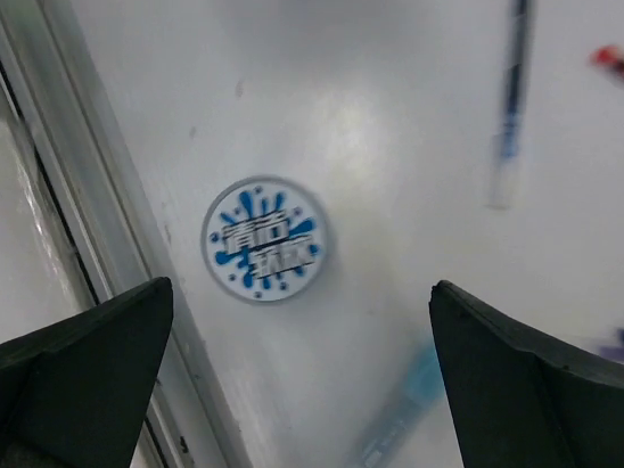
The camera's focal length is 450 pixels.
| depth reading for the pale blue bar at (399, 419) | 277 millimeters. |
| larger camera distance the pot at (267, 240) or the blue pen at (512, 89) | The blue pen. |
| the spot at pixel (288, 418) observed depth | 293 millimeters. |
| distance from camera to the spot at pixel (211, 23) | 283 millimeters. |
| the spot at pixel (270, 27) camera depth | 280 millimeters. |
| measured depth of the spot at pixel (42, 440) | 81 millimeters. |
